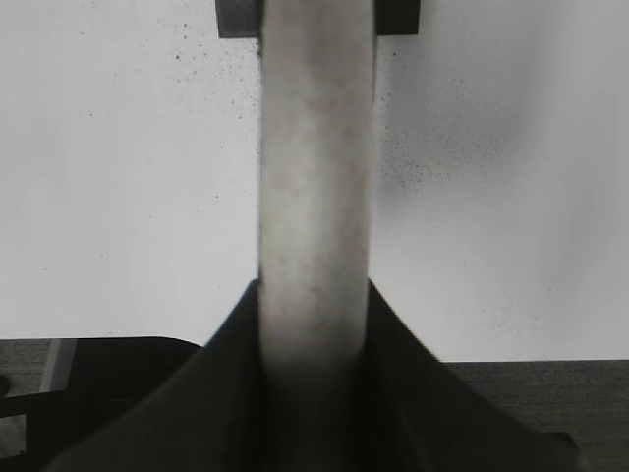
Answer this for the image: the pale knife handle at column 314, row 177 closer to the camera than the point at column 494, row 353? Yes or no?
Yes
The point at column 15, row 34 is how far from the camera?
I'd estimate 19.0 centimeters.
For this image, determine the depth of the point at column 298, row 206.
It's roughly 8.0 centimeters from the lens.
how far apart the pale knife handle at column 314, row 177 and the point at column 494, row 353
My estimate is 24.6 centimeters.
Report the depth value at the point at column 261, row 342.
The camera is 8.8 centimeters from the point at column 261, row 342.
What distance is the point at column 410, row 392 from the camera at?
Estimated at 7.2 centimeters.
